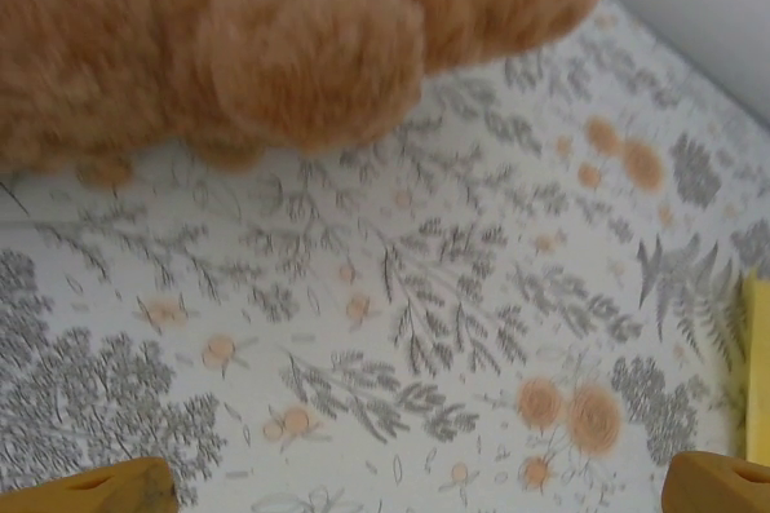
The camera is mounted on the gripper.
[request] My fingers vs the teddy: how far apart, left to right?
A. 6 cm right B. 6 cm left
[reply] B
[request] Need the vertical delta between the gripper's pointing axis and the teddy in end-effector coordinates.
A. 7 cm up B. 7 cm down
[reply] A
[request] Approach-axis distance from fingertips to the teddy, please.
A. 18 cm B. 10 cm
[reply] B
